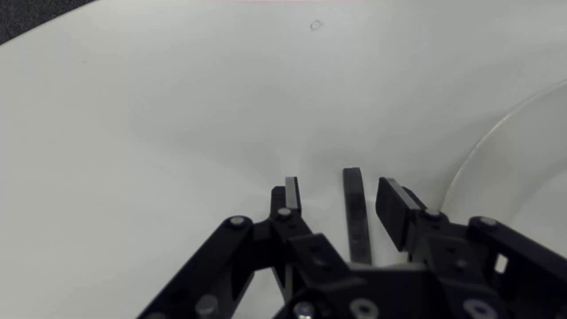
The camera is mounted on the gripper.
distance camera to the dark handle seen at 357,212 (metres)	0.18
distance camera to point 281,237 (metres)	0.11
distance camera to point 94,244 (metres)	0.17
